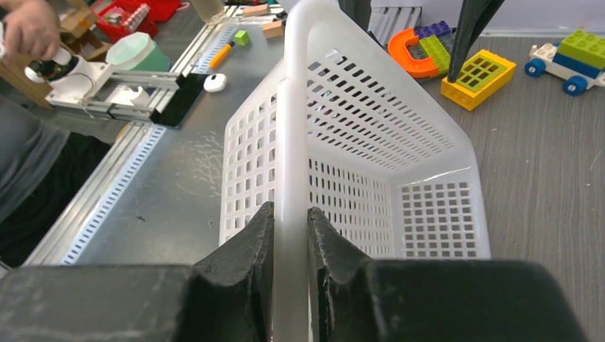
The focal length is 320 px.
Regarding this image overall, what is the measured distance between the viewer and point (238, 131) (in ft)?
0.726

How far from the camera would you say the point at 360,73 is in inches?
8.68

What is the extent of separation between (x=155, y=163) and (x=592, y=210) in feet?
2.417

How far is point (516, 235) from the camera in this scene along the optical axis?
1.352ft

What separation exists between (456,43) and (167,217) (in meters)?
0.543

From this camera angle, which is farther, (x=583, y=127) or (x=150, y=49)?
(x=150, y=49)

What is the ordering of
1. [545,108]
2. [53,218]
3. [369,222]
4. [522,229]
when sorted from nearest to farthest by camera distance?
[369,222], [522,229], [545,108], [53,218]

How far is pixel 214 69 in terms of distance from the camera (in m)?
0.790

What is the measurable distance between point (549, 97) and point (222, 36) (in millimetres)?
740

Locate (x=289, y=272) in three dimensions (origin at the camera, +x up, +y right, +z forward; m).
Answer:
(-0.038, -0.005, 0.120)

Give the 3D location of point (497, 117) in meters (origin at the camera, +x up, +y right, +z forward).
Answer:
(0.087, 0.312, 0.510)

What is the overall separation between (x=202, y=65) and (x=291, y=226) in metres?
0.784

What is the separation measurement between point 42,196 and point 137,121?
1.214ft

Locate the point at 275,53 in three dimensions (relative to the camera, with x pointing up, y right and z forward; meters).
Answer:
(0.277, -0.064, 0.754)

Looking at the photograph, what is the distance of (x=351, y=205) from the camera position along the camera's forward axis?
298 millimetres

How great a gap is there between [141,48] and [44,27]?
0.633 m

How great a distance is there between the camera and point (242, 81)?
28.89 inches

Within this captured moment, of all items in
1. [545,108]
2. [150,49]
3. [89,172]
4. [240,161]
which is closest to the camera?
[240,161]

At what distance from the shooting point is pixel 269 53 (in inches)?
29.93

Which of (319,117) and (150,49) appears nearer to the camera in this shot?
(319,117)

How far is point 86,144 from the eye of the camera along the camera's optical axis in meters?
0.959

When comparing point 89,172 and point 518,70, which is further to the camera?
point 89,172

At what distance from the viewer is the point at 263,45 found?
78.5 cm
